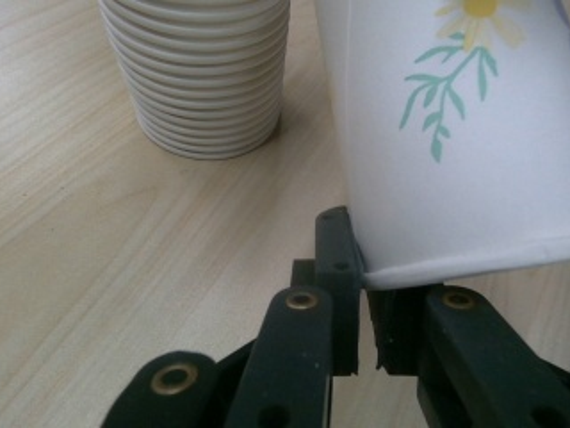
From the camera, how far is the surface at (538,289) in inches?
Answer:
6.5 inches
From the camera, how far is the surface at (560,275) in inches?
Answer:
6.7 inches
From the camera, how far is the surface at (54,41) in inches?
Answer:
8.8 inches
From the camera, how far is the surface at (485,45) in inches?
Answer:
2.7 inches
From the camera, how far is the surface at (118,172) in inches?
Answer:
7.1 inches
From the camera, how far is the surface at (499,154) in inches?
Answer:
2.7 inches
What's the distance to the surface at (243,97) from the camera position in inches?
Answer:
6.4 inches
